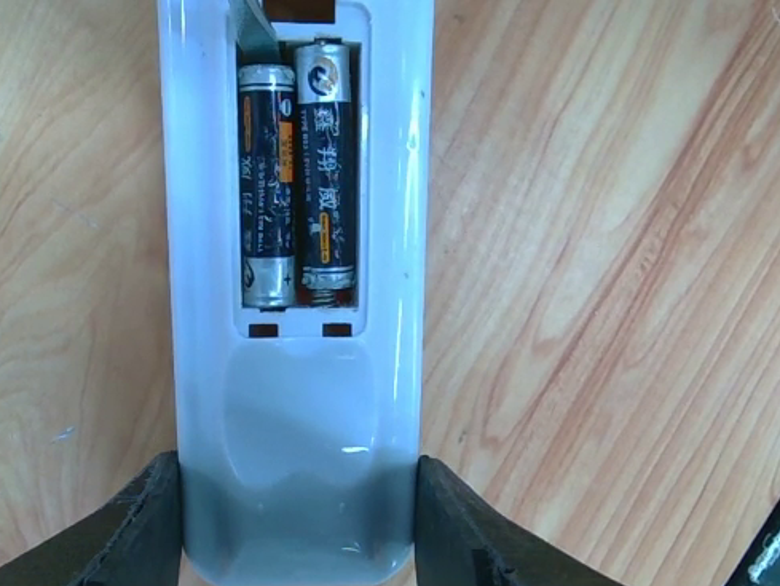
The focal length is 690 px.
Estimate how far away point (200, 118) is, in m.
0.124
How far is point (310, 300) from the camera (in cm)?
13.3
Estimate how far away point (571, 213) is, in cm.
15.1
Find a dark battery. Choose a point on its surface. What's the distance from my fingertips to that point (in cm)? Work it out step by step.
Where the fingertips would meet: at (300, 470), depth ≈ 14.9 cm
Dark battery: at (268, 264), depth ≈ 13.0 cm
Ahead = object depth - fingertip depth = 13.0 - 14.9 = -1.9 cm
Right of the fingertips ≈ -0.6 cm
Down from the fingertips ≈ -4.1 cm
Distance = √(ahead² + right² + down²) = √((-1.9)² + (-0.6)² + (-4.1)²) = 4.6 cm
